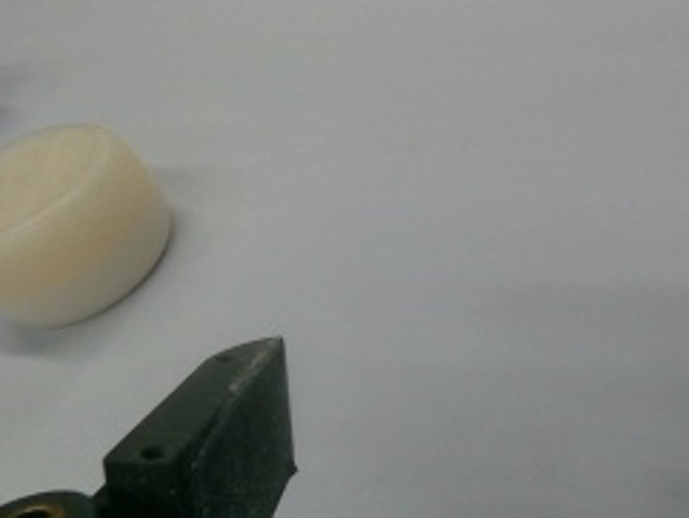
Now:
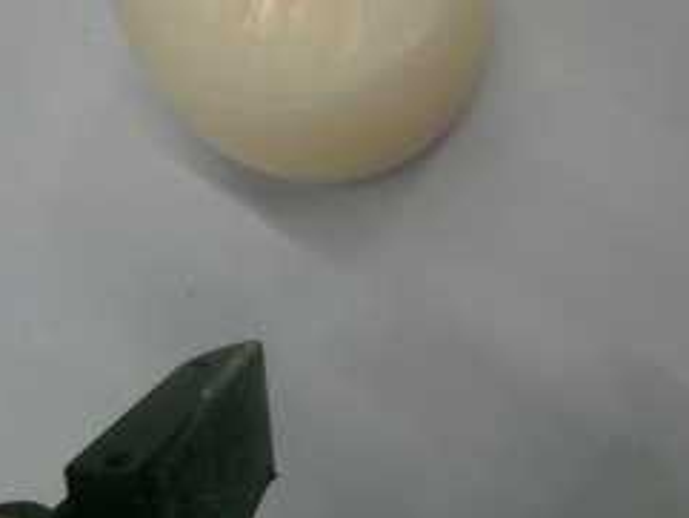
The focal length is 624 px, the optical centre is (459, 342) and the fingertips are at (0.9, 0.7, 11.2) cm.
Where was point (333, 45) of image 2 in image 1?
[56, 165]
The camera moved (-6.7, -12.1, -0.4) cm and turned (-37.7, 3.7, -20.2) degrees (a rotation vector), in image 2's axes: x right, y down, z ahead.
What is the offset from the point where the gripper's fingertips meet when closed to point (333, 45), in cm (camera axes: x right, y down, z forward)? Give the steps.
Match in image 1: (56, 165)
Lens distortion: small
Corrected for the turn = (56, 165) rotated by (37.7, -3.7, 20.2) degrees = (-95, -882)
Parallax in y = -882 - 45 = -927 px
Pixels from centre = -882 - 342 = -1224 px
Depth = (focal length × move down - pixels from centre × move ahead) / parallax = (624 × (-12.1) - (-1224) × (-0.4)) / (-927) = (-7550.4 - 489.6) / (-927) = -8040 / (-927) = 8.7 cm
Right of the camera = (x - centre x) × depth / focal length = (333 - 459) × 8.7 / 624 = -1.8 cm
Down from the camera = (y - centre y) × depth / focal length = (45 - 342) × 8.7 / 624 = -4.1 cm
Offset = (right, down, depth) - fingertips = (-1.8, -4.1, 8.7) - (0.9, 0.7, 11.2) = (-2.7, -4.8, -2.5) cm
Would closing now pinch that exact spot? no
